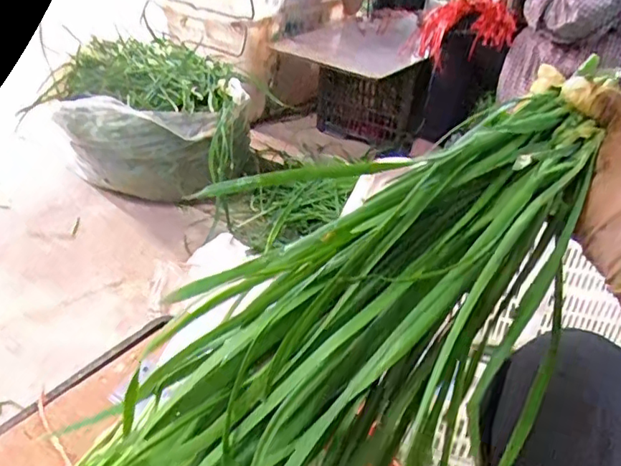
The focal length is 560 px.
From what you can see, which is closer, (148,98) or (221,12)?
(148,98)

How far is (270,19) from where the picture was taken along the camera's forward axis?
1871 mm

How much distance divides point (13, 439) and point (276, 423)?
1.503 ft

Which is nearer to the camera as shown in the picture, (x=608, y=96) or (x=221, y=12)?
(x=608, y=96)

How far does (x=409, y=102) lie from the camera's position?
1865 millimetres

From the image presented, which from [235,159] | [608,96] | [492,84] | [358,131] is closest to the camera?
[608,96]

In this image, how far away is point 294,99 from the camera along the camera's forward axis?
2131 millimetres

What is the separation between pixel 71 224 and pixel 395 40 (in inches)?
50.60

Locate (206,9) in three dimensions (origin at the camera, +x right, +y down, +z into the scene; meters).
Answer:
(-0.359, -0.769, 1.932)

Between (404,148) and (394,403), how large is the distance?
154.9cm

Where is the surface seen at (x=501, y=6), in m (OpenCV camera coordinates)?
(0.606, -0.720, 1.780)

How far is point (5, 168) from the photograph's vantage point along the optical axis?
5.174ft

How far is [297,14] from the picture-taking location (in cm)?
202.8

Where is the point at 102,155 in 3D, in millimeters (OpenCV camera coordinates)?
(-539, -200, 1457)

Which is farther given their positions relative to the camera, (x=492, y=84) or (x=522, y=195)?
(x=492, y=84)

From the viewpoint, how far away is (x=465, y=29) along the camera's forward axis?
6.555ft

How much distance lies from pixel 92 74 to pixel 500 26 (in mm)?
1263

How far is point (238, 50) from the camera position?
197.1cm

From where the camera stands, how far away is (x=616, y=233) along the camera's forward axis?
35.0 centimetres

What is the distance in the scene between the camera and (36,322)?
3.868ft

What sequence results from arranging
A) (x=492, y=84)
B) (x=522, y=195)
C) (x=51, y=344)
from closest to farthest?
(x=522, y=195) < (x=51, y=344) < (x=492, y=84)

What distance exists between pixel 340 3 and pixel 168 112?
1149 mm

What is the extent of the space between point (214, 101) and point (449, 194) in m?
1.163
